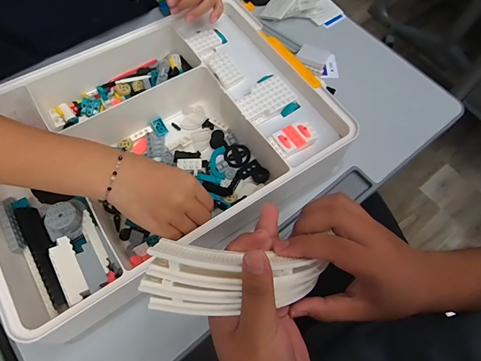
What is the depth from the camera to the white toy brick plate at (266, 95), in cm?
43.4
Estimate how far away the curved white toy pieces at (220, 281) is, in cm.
25.1
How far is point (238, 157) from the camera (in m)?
0.452
